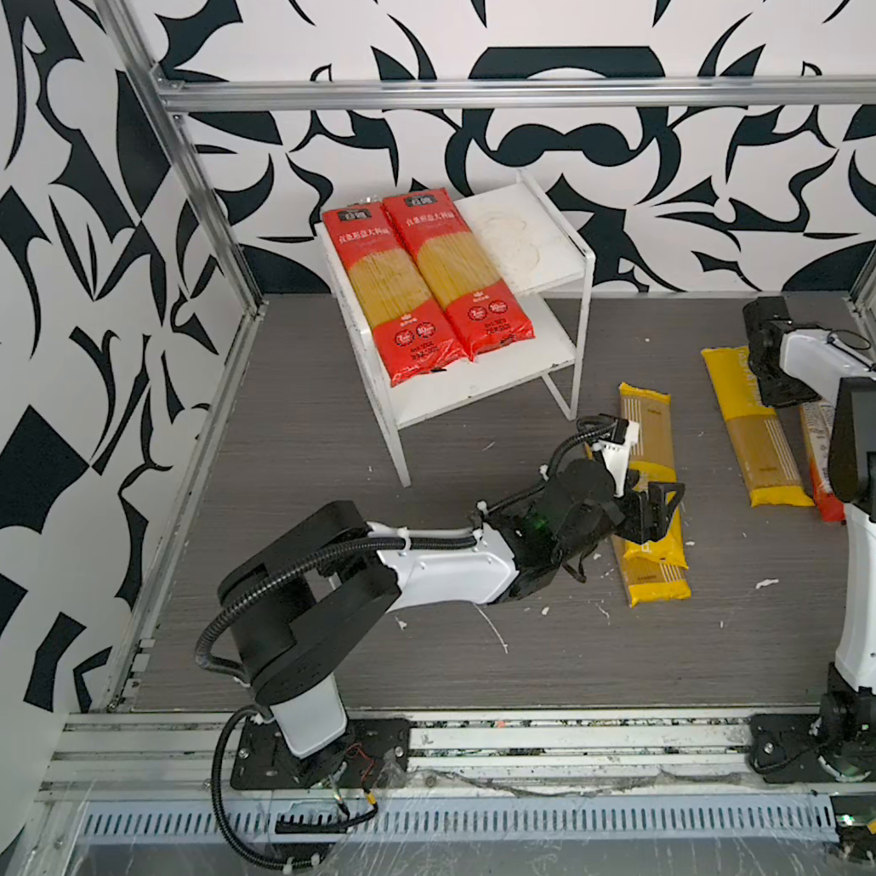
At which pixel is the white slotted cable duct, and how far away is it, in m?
(729, 817), 0.718 m
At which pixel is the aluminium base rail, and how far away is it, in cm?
(95, 754), 76.5 cm
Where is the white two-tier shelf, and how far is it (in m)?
(546, 259), 0.816 m
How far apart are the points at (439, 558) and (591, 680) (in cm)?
39.0
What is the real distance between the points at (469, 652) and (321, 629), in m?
0.43
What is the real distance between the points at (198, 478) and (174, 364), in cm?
19.2
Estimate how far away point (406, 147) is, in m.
1.05
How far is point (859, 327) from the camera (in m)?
1.24
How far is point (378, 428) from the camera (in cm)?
91.4
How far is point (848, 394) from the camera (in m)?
0.64
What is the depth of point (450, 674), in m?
0.82
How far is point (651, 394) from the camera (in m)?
1.08
